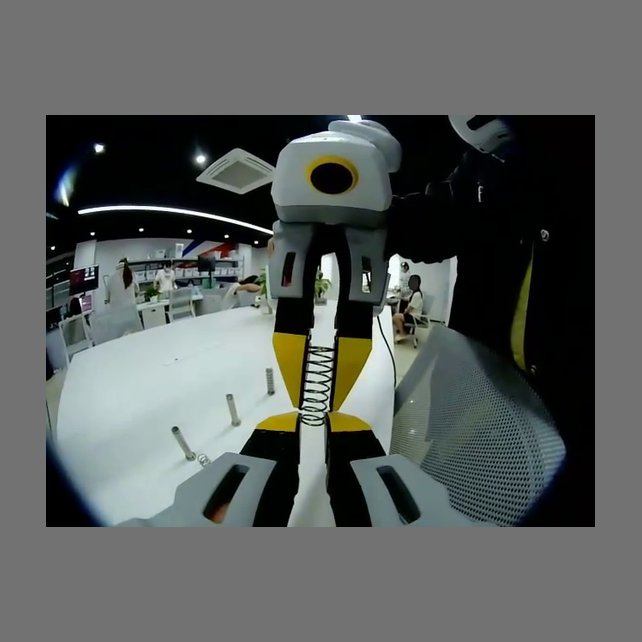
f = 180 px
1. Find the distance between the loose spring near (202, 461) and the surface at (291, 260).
0.26 m
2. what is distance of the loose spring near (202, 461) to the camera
0.16 m
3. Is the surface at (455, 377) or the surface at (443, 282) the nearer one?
the surface at (455, 377)
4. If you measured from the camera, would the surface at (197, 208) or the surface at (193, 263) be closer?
the surface at (197, 208)
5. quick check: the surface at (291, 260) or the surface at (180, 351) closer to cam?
the surface at (291, 260)
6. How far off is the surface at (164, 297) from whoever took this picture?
2.51 m
